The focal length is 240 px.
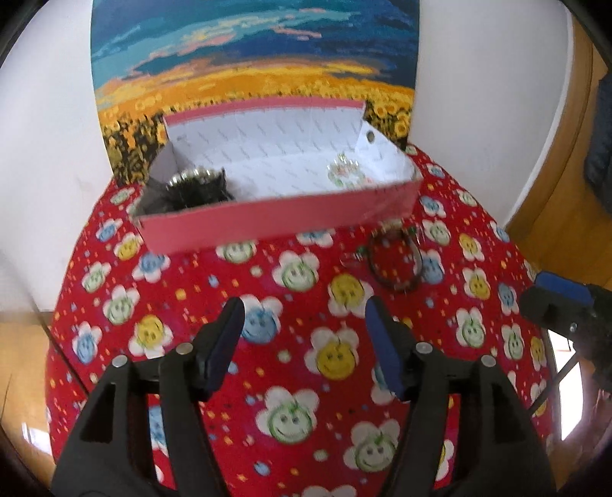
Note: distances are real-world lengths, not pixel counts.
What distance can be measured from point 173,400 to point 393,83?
0.415 m

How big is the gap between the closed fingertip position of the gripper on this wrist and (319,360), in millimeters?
45

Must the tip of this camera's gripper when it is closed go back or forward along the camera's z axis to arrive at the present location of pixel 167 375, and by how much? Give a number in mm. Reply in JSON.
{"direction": "back", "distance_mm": 74}

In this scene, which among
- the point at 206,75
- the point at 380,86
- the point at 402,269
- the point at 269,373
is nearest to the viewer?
the point at 269,373

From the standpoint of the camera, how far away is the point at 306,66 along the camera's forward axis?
24.6 cm

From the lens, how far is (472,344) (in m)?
0.143

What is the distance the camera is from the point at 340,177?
11.06 inches

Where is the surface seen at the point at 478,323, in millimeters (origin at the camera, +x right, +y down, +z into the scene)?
(155, 70, 156)

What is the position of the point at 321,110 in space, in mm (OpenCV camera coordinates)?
(25, -179, 278)

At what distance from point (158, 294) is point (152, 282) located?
0.015 metres

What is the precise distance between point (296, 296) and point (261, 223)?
6.7 centimetres

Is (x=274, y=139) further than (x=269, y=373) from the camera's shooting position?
Yes

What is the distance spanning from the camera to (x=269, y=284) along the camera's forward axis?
0.180 m

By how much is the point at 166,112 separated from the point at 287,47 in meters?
0.179

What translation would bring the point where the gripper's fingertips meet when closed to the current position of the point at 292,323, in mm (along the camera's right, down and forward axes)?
(-7, 21, 29)

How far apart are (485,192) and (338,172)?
2.151 feet

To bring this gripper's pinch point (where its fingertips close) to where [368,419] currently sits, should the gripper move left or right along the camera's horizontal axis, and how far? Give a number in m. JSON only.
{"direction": "right", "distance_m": 0.041}

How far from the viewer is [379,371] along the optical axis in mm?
135

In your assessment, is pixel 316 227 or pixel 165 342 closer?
pixel 165 342

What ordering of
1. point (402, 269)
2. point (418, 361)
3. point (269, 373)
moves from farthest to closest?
point (402, 269)
point (269, 373)
point (418, 361)

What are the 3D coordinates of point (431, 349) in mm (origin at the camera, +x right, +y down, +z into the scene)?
(47, 38, 70)

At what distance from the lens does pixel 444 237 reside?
0.221 meters

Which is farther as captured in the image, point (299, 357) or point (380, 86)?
point (380, 86)

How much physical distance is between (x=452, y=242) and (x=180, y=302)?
0.269 m

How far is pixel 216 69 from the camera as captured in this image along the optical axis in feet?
0.723

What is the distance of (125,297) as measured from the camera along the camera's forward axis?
159mm

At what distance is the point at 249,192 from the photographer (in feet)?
0.832
